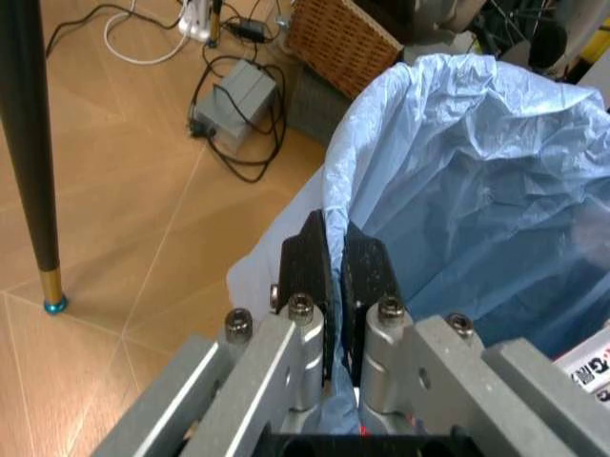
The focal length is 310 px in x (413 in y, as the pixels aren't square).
- need distance the spot at x=408, y=250 to the spot at x=41, y=245
Answer in cm. Digits only.
= 47.7
- By how much does the camera's distance to the spot at x=249, y=29 exceed its distance to the spot at x=71, y=234? Answer in cm. Digits only.
= 47.8
- The spot at x=249, y=29 from the spot at x=71, y=234, distance? Answer in cm. Digits only.
= 76.3
- What distance is there between the spot at x=370, y=101 and the spot at x=446, y=71? Answer in cm. Digits only.
= 4.3
- Depth check: which is nearer the camera, the spot at x=446, y=71 or the spot at x=408, y=250?
= spot at x=446, y=71
